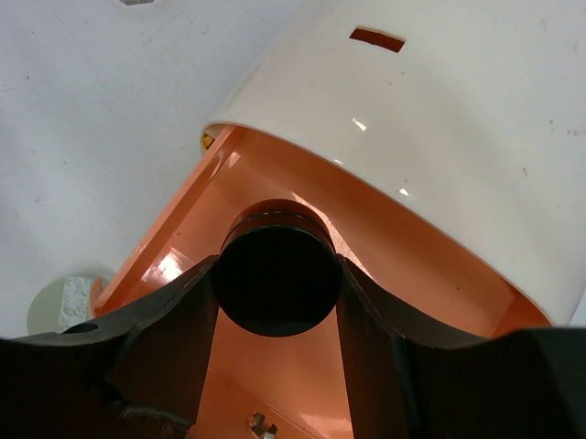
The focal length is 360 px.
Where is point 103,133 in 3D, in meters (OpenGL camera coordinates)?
(-0.193, 0.093, -0.362)

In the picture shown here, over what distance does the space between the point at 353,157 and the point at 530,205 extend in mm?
68

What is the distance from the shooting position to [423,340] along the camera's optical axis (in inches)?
2.61

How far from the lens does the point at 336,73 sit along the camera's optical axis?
142mm

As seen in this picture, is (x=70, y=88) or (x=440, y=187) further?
(x=70, y=88)

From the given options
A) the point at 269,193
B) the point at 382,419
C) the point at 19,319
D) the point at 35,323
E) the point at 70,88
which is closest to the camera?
the point at 382,419

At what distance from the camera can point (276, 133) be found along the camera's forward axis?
139mm

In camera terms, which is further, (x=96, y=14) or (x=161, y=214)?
(x=96, y=14)

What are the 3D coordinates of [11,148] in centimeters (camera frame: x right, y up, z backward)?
(-27.9, 7.6, -35.1)

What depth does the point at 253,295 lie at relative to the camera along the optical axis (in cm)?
13.5

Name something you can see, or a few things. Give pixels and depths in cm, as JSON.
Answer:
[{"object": "black round jar", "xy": [275, 270], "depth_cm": 13.2}]

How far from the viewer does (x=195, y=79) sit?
376 millimetres

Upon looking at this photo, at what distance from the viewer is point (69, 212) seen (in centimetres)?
35.2

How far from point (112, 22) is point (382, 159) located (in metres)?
0.380

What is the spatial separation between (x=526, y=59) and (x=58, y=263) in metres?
0.396

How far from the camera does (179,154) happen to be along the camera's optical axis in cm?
36.8

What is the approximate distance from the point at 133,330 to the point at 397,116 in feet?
0.360

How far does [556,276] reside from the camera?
0.137m
